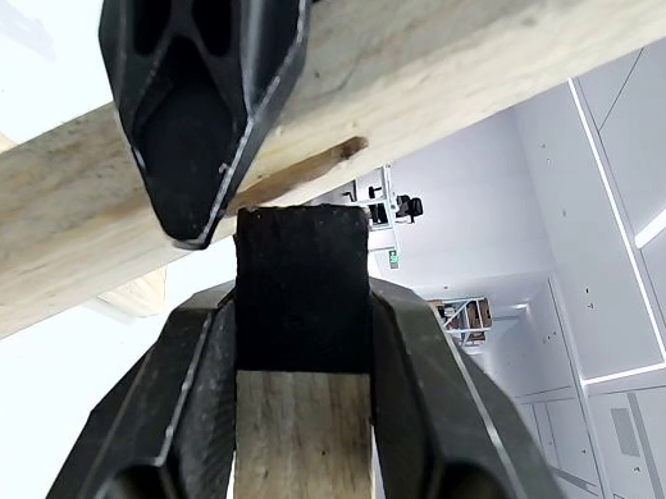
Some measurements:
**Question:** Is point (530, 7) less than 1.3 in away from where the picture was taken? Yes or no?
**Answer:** no

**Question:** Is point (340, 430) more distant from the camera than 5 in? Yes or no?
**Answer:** no

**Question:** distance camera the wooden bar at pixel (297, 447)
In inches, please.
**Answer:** around 3.3 in

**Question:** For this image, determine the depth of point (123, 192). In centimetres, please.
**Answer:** around 7.7 cm

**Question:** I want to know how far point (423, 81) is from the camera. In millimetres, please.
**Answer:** around 76 mm

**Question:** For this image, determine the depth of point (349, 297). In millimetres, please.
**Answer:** around 84 mm

